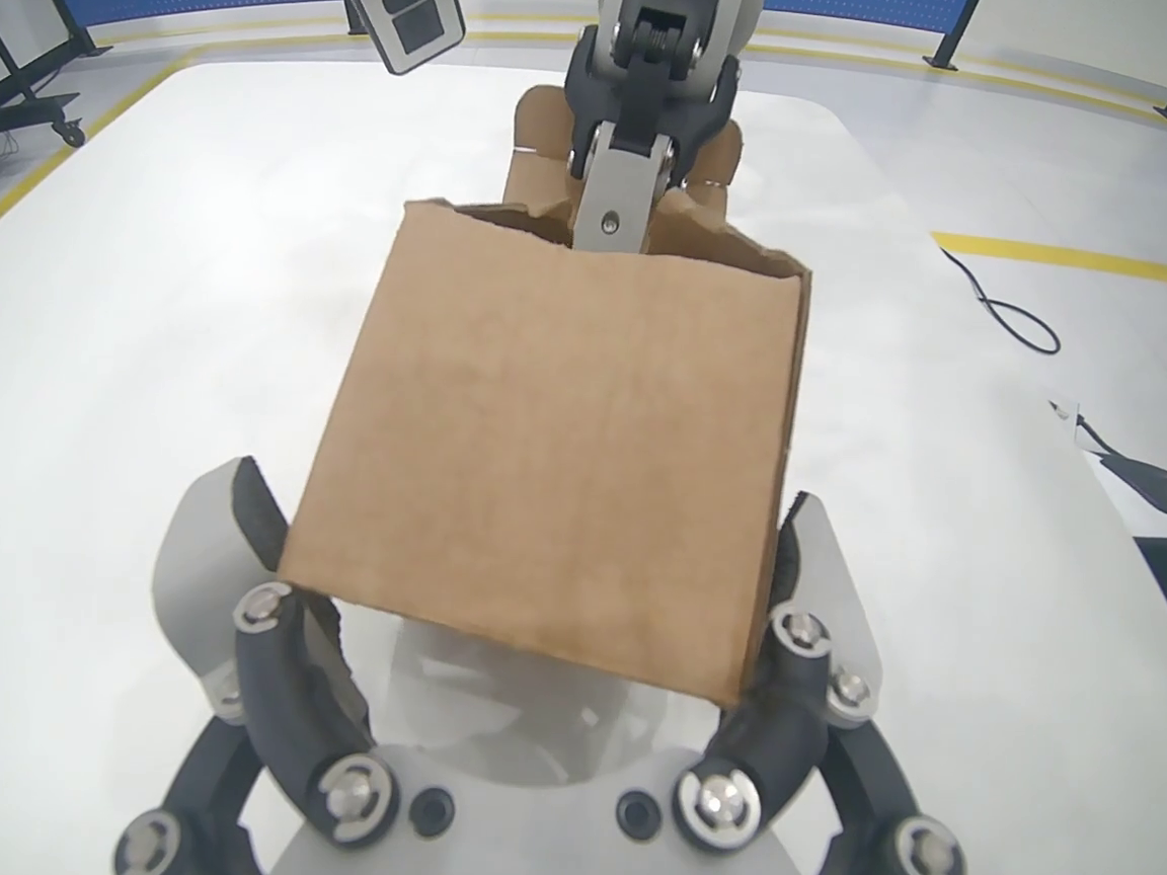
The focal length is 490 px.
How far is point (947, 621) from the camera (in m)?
0.160
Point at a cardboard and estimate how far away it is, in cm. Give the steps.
Pixel: (551, 458)
Opposite edges: (362, 329), (786, 450)
Size in pixels = √((786 - 362)² + (450 - 329)²) = 441 px
Actual size ≈ 8.7 cm
Depth = focal length · actual size / size in pixels = 490 · 8.7 / 441 = 9.7 cm
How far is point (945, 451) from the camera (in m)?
0.202
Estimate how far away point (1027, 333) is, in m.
1.130
